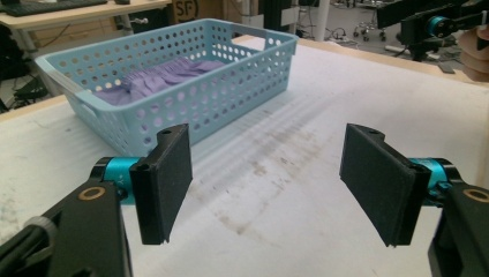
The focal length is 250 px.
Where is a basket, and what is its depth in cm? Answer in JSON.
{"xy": [219, 87], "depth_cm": 28.9}
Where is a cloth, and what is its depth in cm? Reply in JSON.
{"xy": [156, 81], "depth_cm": 37.7}
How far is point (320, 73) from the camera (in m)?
0.477
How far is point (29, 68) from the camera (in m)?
2.079
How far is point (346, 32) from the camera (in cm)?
286.5
